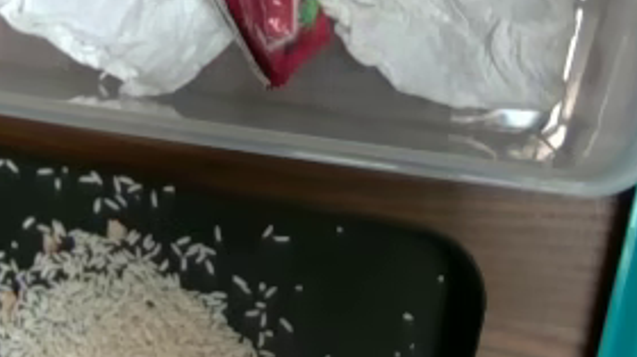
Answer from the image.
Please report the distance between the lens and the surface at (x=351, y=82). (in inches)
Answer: The surface at (x=351, y=82) sits about 11.6 in away.
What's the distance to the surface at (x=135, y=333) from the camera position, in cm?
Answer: Roughly 31.9 cm from the viewpoint.
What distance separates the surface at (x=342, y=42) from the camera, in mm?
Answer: I'd estimate 290 mm.
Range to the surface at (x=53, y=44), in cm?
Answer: About 30.6 cm.
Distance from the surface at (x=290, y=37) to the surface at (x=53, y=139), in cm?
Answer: Around 12.2 cm, point to point.
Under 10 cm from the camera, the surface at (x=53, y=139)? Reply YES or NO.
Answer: NO
